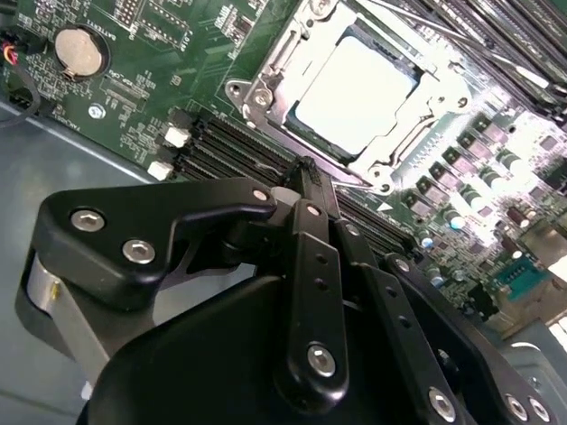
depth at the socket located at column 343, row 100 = 16.5cm
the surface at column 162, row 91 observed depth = 17.2cm
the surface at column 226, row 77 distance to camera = 16.9cm
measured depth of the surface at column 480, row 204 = 19.4cm
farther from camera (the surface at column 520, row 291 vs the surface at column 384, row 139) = The surface at column 520, row 291
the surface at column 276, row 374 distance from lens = 6.5cm
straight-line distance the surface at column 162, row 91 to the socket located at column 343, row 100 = 8.7cm
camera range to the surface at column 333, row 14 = 14.8cm
